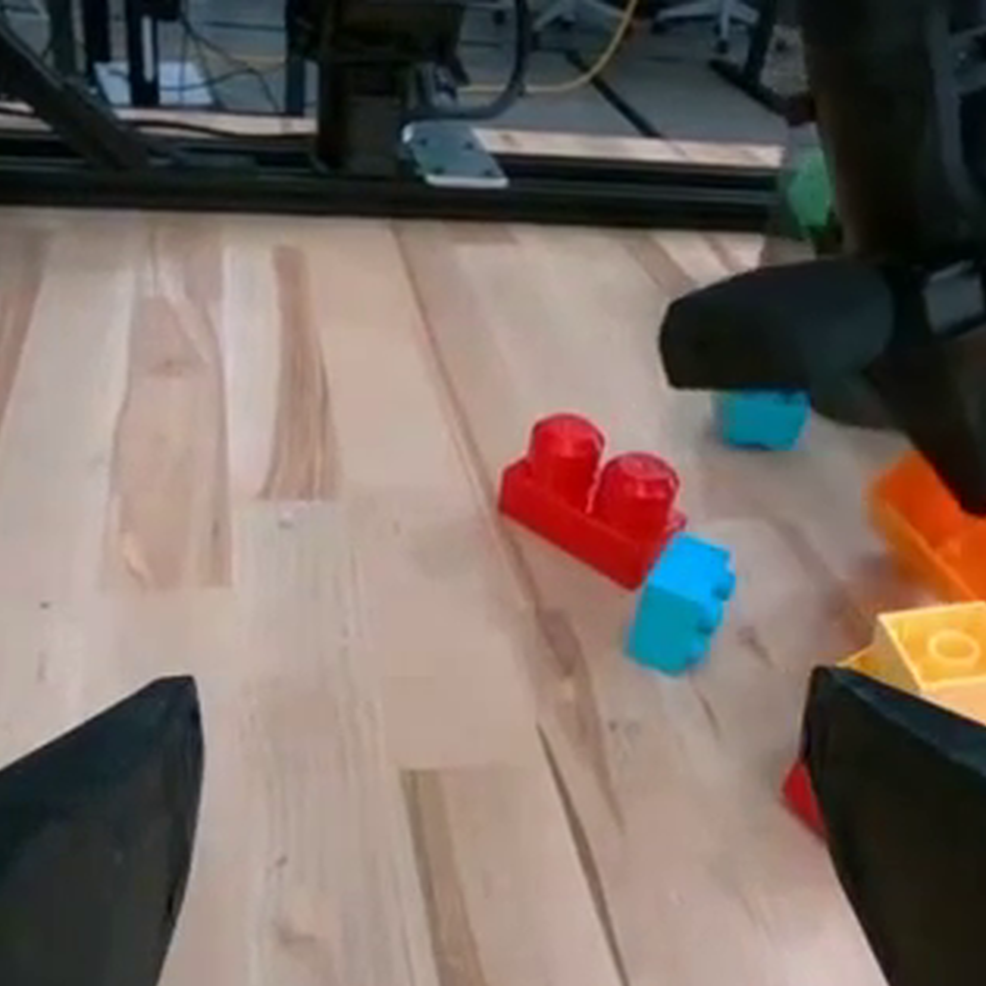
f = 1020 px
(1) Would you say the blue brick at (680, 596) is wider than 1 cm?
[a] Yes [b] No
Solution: a
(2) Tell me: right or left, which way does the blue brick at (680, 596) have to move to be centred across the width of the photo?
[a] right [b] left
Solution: b
